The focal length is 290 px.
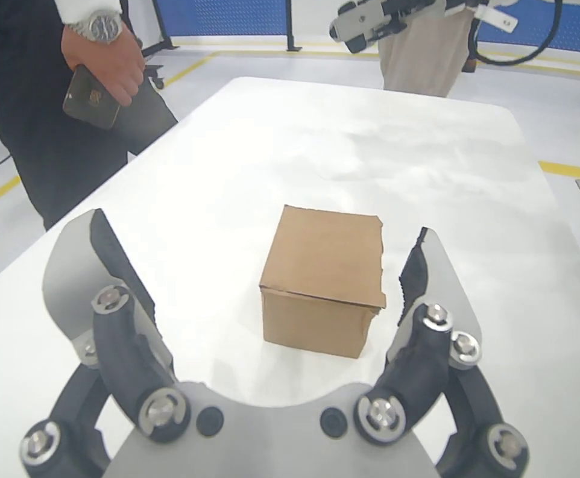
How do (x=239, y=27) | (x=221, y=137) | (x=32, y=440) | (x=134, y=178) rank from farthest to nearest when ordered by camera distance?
(x=239, y=27) > (x=221, y=137) > (x=134, y=178) > (x=32, y=440)

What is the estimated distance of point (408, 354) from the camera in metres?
0.077

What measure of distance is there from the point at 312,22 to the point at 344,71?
729mm

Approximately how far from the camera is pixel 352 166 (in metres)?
0.417

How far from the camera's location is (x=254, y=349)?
0.241m

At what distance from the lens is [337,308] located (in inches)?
7.48

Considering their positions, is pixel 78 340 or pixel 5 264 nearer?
pixel 78 340

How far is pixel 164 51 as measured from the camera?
3113mm

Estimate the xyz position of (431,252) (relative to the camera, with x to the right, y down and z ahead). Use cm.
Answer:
(5.2, 0.5, 10.8)

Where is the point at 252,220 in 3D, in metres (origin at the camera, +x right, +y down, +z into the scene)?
(-0.045, -0.022, 0.341)

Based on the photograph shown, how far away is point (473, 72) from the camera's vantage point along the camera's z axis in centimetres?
231.0

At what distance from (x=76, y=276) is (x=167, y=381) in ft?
0.145

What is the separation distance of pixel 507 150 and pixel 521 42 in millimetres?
2907

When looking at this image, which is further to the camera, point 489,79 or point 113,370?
point 489,79

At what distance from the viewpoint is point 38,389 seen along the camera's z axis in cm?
21.3

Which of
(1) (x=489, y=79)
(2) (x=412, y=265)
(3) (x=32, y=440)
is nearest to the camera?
(3) (x=32, y=440)

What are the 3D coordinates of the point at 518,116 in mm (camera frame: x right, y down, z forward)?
(1443, -769, 1759)

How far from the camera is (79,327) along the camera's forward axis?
0.265 ft

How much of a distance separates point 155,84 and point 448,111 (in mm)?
2468

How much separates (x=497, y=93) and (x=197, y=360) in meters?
2.626

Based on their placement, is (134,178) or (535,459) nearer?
(535,459)

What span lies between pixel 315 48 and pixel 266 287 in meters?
3.286
